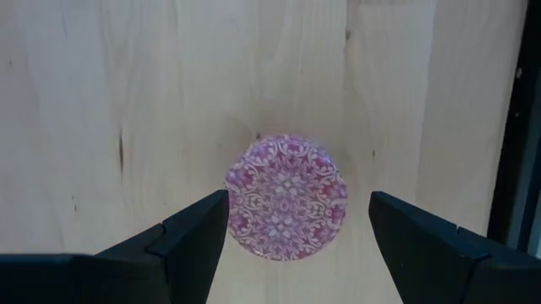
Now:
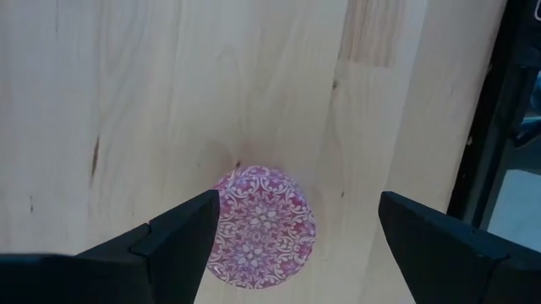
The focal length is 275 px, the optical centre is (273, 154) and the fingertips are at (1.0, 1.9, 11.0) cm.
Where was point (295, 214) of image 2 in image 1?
[321, 176]
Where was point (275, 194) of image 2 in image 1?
[297, 157]
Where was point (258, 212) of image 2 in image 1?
[281, 179]
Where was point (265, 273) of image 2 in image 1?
[299, 243]
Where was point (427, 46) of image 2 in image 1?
out of view
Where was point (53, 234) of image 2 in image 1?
[98, 229]
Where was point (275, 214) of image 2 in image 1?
[299, 178]
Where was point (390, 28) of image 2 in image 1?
out of view
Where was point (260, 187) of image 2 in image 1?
[279, 152]
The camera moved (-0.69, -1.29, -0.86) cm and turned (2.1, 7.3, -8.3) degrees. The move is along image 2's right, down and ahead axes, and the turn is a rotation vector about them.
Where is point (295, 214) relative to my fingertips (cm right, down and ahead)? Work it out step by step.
In image 1: (321, 176)
Lens distortion: small
Without the rotation = (321, 176) rotated by (-2.1, -7.3, 8.3) degrees = (281, 190)
Parallax in y = 190 - 214 = -24 px
Pixels from centre = 190 - 154 = 36 px
Depth = (focal length * move down - pixels from centre * move ahead) / parallax = (275 * (-1.29) - 36 * (-0.86)) / (-24) = (-354.75 - (-30.96)) / (-24) = -323.79 / (-24) = 13.5 cm
Right of the camera = (x - centre x) * depth / focal length = (295 - 273) * 13.5 / 275 = 1.1 cm
Down from the camera = (y - centre y) * depth / focal length = (214 - 154) * 13.5 / 275 = 2.9 cm
From the fingertips = (right, down, depth) - fingertips = (1.1, 2.9, 13.5) - (1.0, 1.9, 11.0) = (0.1, 1.0, 2.5) cm
Would the fingertips close on that exact spot? no
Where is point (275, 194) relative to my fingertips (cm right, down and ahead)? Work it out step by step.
In image 1: (297, 157)
Lens distortion: small
Without the rotation = (297, 157) rotated by (-2.1, -7.3, 8.3) degrees = (261, 168)
Parallax in y = 168 - 194 = -26 px
Pixels from centre = 168 - 154 = 14 px
Depth = (focal length * move down - pixels from centre * move ahead) / parallax = (275 * (-1.29) - 14 * (-0.86)) / (-26) = (-354.75 - (-12.04)) / (-26) = -342.71 / (-26) = 13.2 cm
Right of the camera = (x - centre x) * depth / focal length = (275 - 273) * 13.2 / 275 = 0.1 cm
Down from the camera = (y - centre y) * depth / focal length = (194 - 154) * 13.2 / 275 = 1.9 cm
From the fingertips = (right, down, depth) - fingertips = (0.1, 1.9, 13.2) - (1.0, 1.9, 11.0) = (-0.9, 0.0, 2.2) cm
Would the fingertips close on that exact spot? no
